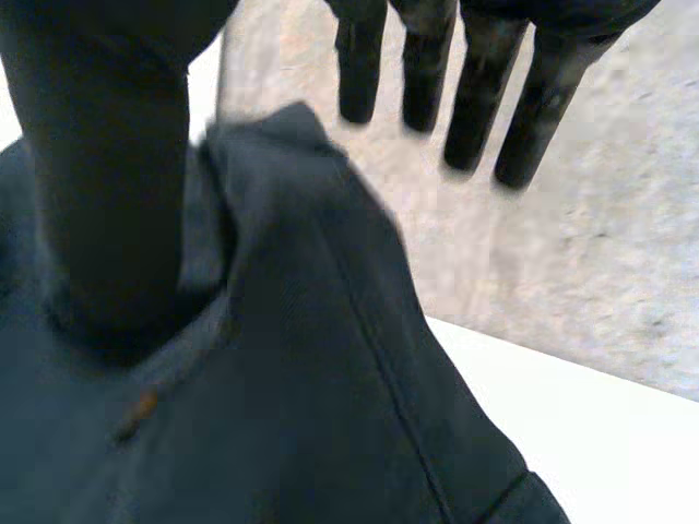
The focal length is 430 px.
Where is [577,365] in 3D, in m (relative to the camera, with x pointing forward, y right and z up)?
(0.544, 0.295, -0.136)

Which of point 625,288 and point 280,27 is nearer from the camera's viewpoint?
point 625,288

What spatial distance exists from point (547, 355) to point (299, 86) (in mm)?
583

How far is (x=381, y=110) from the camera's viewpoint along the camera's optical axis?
670 mm

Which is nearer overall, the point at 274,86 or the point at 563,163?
the point at 563,163

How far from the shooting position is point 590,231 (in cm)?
52.9

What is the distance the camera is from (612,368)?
1.731 ft

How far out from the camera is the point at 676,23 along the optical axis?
1.531 ft

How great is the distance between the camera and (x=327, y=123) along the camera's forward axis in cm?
72.6

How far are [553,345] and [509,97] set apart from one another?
332 mm

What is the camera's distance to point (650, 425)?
0.421 metres

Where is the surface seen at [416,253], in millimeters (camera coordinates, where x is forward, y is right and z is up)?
(659, 108, 7)

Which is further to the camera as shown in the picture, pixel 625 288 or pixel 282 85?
pixel 282 85

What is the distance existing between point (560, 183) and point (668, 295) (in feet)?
0.582

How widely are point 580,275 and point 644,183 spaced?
0.128m

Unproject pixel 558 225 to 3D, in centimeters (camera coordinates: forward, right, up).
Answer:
(54.8, 27.2, 4.2)

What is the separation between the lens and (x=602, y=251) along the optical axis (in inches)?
20.61

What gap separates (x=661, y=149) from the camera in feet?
1.585

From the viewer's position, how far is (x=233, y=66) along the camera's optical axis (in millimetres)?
839

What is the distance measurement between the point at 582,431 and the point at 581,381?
121 mm

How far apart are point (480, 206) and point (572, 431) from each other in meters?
0.312
